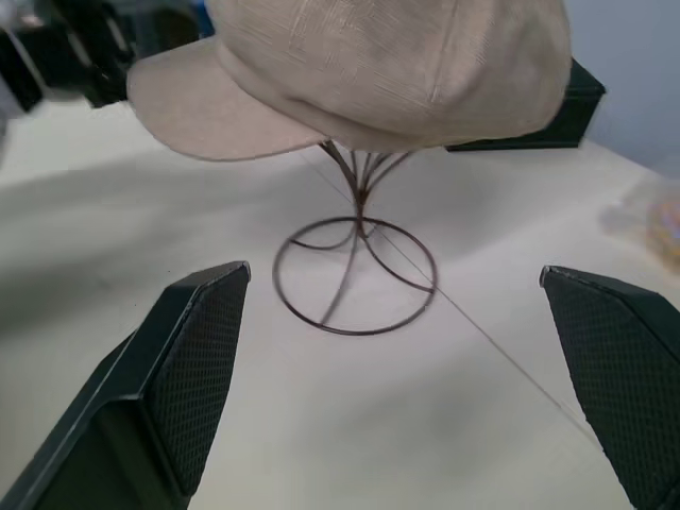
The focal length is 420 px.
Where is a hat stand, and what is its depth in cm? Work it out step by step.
Pixel: (357, 236)
Edge pixels: (296, 232), (430, 252)
Apparent size = √((430 − 296)² + (252 − 232)²) = 135 px
Actual size ≈ 13.2 cm
Depth = focal length × actual size / apparent size = 420 × 13.2 / 135 = 41.1 cm
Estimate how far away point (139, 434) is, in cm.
5.8
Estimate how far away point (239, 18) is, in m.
0.175
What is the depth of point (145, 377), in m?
0.058
